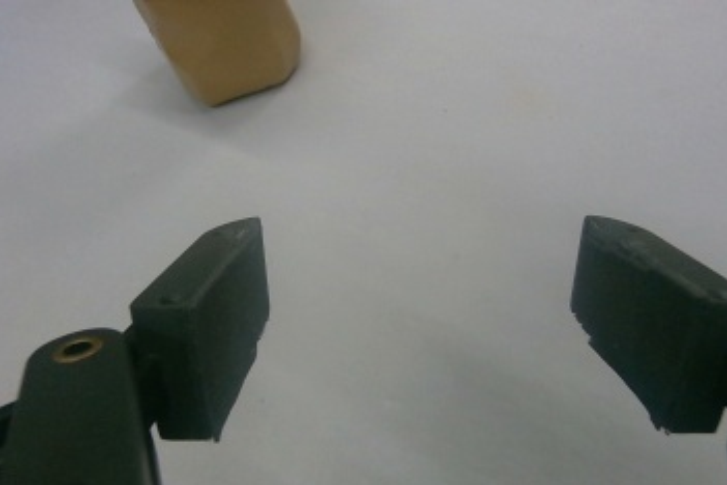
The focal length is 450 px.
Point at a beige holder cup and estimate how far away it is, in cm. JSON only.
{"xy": [228, 40], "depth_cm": 20.6}
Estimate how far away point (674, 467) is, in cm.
12.2
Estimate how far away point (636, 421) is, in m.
0.129
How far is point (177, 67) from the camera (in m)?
0.215
